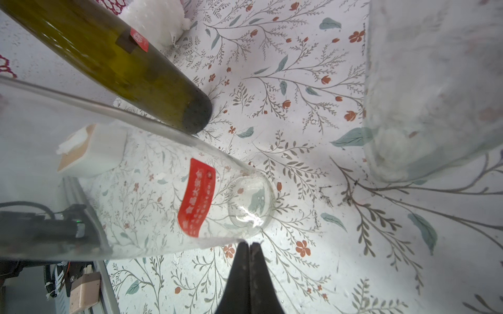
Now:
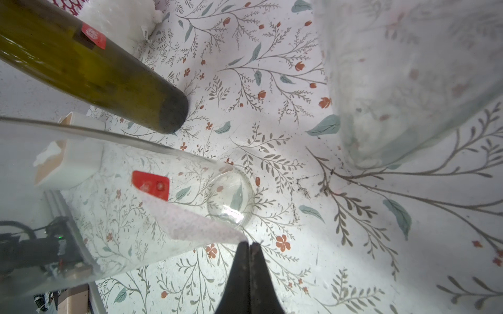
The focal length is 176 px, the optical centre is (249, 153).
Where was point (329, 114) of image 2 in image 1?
[354, 127]
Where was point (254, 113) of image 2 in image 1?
[278, 121]
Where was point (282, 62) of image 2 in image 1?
[308, 75]
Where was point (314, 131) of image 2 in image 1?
[338, 142]
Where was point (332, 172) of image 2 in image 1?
[356, 183]
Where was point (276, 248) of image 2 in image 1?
[296, 253]
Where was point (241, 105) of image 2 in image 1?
[265, 112]
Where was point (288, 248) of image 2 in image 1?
[308, 254]
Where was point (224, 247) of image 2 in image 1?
hidden
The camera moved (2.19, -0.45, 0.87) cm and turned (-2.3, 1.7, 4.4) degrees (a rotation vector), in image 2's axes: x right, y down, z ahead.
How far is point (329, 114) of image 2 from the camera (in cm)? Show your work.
In image 1: (354, 127)
Lens distortion: small
With the camera's turn undone = (354, 127) rotated by (2.3, -1.7, -4.4) degrees = (345, 113)
Disparity in x = 345 - 329 = 16 px
Pixels from centre = 345 - 249 = 96 px
Depth = (focal length × move right - pixels from centre × move ahead) / disparity = (176 × 2.19 - 96 × 0.87) / 16 = (385.44 - 83.52) / 16 = 301.92 / 16 = 18.9 cm
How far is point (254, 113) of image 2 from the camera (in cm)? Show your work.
In image 1: (278, 121)
Lens distortion: small
With the camera's turn undone = (278, 121) rotated by (2.3, -1.7, -4.4) degrees = (270, 112)
Disparity in x = 270 - 254 = 16 px
Pixels from centre = 270 - 249 = 21 px
Depth = (focal length × move right - pixels from centre × move ahead) / disparity = (176 × 2.19 - 21 × 0.87) / 16 = (385.44 - 18.27) / 16 = 367.17 / 16 = 22.9 cm
